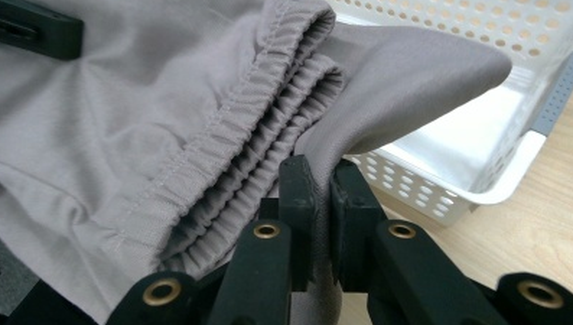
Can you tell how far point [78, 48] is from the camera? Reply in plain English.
Around 17.1 cm.

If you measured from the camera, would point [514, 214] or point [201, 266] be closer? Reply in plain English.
Point [201, 266] is the nearer one.

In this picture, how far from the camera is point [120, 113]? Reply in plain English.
About 17.6 cm from the camera.

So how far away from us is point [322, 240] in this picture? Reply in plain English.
Maybe 8.9 cm.

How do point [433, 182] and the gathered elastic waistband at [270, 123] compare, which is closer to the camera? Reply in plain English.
The gathered elastic waistband at [270, 123] is closer to the camera.

